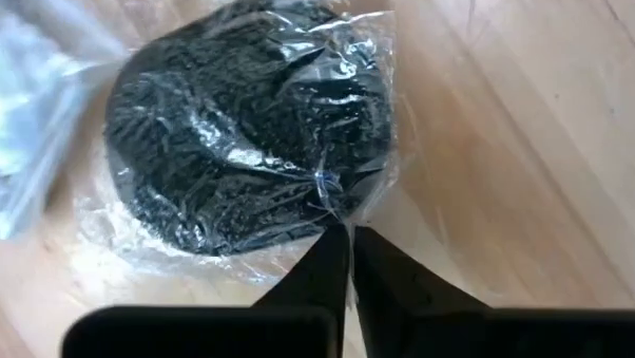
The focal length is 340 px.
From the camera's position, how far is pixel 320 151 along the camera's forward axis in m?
0.101

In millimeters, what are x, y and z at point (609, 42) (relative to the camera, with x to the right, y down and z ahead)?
(72, -34, 84)

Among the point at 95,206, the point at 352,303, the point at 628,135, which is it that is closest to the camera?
the point at 628,135

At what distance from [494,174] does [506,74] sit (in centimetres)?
2.7

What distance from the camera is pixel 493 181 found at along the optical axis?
9.6 cm

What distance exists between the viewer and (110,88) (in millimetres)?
123

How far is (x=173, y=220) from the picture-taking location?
0.377ft

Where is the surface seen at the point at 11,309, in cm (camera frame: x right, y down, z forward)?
(-14.2, 6.0, 15.7)

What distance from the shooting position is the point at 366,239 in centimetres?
9.2

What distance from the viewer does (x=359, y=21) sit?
96 millimetres

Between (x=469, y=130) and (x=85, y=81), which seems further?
(x=85, y=81)

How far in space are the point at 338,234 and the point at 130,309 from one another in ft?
0.215

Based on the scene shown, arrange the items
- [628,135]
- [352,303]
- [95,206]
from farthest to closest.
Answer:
[95,206], [352,303], [628,135]

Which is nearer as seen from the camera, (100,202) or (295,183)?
(295,183)

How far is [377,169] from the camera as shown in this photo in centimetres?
10.1

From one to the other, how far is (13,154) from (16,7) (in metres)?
0.052

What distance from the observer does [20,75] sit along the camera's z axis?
0.122 metres

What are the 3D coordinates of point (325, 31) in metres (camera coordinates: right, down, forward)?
(0.002, -0.042, 0.097)

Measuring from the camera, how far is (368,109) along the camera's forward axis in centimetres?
9.8

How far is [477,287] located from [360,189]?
0.151 ft

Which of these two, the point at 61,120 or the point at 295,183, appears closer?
the point at 295,183

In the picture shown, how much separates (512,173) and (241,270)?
9.1cm

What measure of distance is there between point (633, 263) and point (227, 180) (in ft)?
0.382
